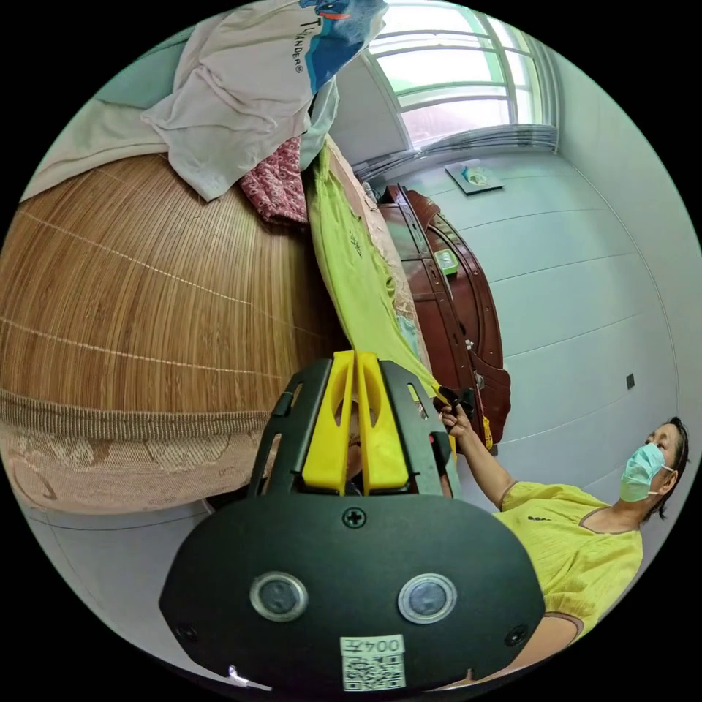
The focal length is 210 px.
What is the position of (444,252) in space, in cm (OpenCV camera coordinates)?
(94.9, -110.9, 190.0)

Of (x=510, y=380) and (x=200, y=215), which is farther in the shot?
(x=510, y=380)

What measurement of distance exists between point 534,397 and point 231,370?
7.477 ft

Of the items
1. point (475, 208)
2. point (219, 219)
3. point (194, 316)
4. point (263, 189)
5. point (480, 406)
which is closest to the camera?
point (194, 316)

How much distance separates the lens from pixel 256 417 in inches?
9.18

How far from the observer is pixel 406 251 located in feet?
6.16

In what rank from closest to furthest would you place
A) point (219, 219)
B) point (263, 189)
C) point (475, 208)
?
1. point (219, 219)
2. point (263, 189)
3. point (475, 208)

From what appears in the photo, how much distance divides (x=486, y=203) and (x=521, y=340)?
1.88 m

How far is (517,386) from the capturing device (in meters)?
1.59

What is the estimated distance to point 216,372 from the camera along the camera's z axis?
202mm

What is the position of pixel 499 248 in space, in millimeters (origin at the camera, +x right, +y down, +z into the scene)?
(1657, -1242, 1820)

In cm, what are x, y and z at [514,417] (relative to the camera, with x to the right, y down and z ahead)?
(150.6, 57.3, 155.3)

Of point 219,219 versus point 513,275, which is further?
point 513,275

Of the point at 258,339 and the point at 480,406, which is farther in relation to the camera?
the point at 480,406

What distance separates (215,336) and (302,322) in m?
0.18

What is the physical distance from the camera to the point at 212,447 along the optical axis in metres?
0.18

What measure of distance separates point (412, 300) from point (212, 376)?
1692 mm

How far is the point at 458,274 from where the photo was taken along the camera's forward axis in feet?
6.19

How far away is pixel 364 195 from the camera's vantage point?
5.867 feet

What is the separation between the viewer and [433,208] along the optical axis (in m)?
2.19

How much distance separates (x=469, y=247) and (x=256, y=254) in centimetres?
251.1

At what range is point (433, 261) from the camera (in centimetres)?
182.5

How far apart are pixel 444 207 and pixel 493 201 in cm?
70.5
